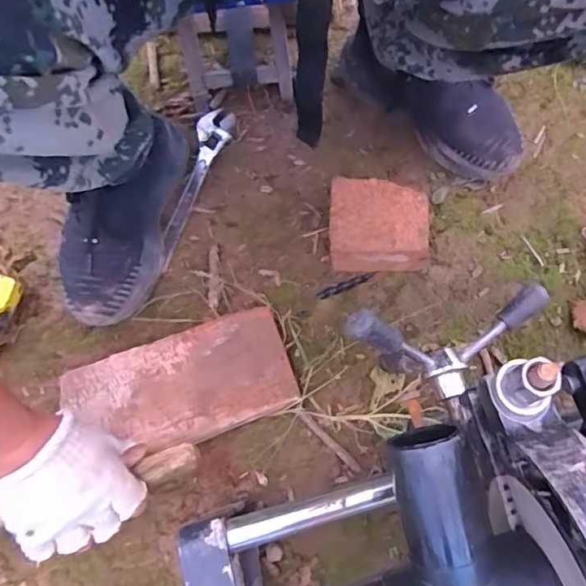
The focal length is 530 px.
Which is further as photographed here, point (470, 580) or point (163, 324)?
point (163, 324)

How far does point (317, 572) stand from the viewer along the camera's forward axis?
1.752 ft

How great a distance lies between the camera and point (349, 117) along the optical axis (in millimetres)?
716

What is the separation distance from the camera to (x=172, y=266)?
66.4 cm

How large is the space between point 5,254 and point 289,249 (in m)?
0.36

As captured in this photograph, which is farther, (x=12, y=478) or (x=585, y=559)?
(x=12, y=478)

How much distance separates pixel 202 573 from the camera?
1.323 ft

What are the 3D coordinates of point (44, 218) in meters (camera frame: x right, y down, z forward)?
(-0.318, -0.097, 0.715)

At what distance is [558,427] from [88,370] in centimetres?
47.0

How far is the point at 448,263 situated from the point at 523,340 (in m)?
0.12

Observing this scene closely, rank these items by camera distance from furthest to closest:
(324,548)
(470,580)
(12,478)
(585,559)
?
(324,548)
(12,478)
(470,580)
(585,559)

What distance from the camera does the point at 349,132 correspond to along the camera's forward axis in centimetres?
71.1

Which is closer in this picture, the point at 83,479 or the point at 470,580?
the point at 470,580

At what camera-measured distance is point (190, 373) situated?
0.58 meters

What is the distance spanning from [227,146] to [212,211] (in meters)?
0.10

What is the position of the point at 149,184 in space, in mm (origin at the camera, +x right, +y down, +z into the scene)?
(-166, -129, 641)

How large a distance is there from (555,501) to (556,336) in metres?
0.36

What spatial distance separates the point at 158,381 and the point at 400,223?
31.6 cm

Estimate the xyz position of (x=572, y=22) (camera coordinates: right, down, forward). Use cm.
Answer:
(18.1, -17.6, 32.2)

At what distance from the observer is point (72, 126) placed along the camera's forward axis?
36.0 cm

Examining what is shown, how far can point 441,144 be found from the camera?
656mm

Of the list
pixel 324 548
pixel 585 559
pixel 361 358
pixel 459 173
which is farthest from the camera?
pixel 459 173

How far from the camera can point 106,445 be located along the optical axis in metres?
0.48
